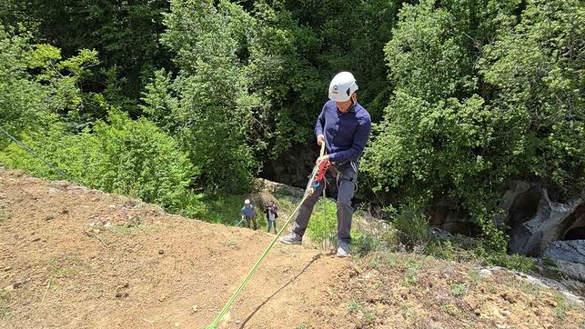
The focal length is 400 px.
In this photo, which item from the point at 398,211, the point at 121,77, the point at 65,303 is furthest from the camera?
the point at 121,77

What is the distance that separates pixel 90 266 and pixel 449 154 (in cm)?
896

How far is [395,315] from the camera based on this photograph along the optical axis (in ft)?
11.2

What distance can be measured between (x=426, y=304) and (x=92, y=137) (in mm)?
9591

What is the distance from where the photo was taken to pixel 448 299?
3541 mm

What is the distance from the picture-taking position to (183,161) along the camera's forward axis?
34.5 ft

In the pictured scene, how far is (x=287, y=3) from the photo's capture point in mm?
17087

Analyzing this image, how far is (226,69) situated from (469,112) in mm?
7748

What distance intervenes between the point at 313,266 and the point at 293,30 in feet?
42.6

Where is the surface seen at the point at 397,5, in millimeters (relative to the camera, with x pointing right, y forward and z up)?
(3856, 14424, 5832)

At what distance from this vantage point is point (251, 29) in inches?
606

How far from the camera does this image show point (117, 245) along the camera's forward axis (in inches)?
175

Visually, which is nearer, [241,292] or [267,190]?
[241,292]

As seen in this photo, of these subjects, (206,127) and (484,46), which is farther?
(206,127)

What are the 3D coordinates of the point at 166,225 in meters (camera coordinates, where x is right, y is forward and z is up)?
(-1.53, 4.90, -0.75)

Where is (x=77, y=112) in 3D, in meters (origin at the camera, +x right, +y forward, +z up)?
(-7.38, 14.09, 1.80)

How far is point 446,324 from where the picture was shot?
10.8ft

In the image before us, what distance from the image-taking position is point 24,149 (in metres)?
8.94

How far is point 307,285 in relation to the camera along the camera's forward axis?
3.78 m

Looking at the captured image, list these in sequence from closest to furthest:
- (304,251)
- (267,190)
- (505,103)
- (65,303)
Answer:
(65,303) → (304,251) → (505,103) → (267,190)

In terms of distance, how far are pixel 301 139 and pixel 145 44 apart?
778 cm

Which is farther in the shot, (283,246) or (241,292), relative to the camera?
(283,246)

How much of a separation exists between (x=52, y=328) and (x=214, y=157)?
9953 mm
